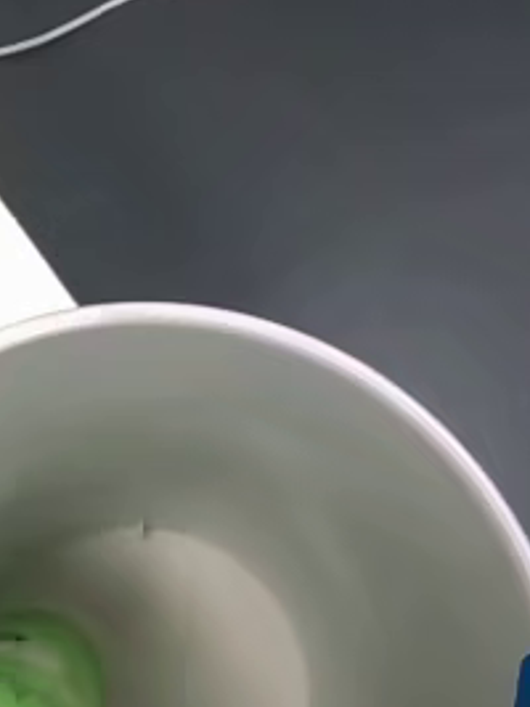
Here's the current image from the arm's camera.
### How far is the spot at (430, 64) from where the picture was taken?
145 centimetres

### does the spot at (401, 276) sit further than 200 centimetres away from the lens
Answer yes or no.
No

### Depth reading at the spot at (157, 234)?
132 centimetres

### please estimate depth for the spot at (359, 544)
36 centimetres

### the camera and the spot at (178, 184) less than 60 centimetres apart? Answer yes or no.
No

